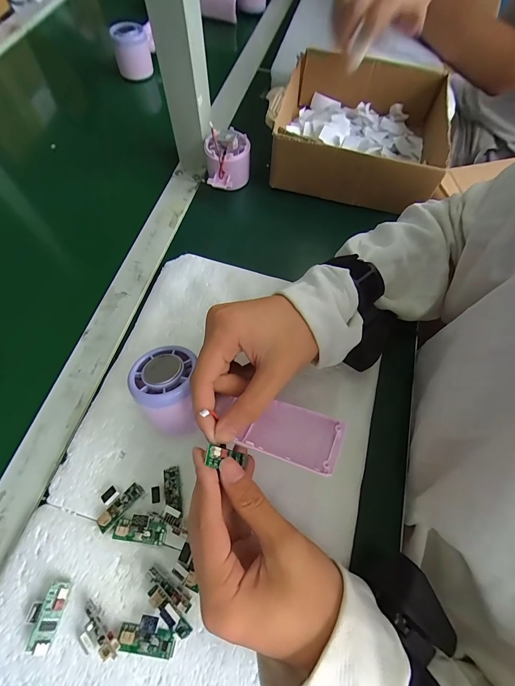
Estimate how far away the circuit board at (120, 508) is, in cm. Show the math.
Edge pixels: (140, 486), (99, 529)
True size: about 4.8 cm
Apparent size = sqrt((140 - 99)^2 + (529 - 486)^2) = 59 px
Focal length: about 320 px
Distance from the camera = focal length * true size / apparent size = 320 * 4.8 / 59 = 26.0 cm
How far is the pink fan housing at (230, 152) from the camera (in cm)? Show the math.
Edge pixels: (231, 127), (231, 191)
True size: about 8.1 cm
Apparent size = 191 - 127 = 64 px
Distance from the camera = focal length * true size / apparent size = 320 * 8.1 / 64 = 40.5 cm
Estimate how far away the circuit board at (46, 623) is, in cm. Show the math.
Edge pixels: (61, 580), (33, 655)
True size: about 5.6 cm
Apparent size = sqrt((61 - 33)^2 + (655 - 580)^2) = 80 px
Distance from the camera = focal length * true size / apparent size = 320 * 5.6 / 80 = 22.4 cm
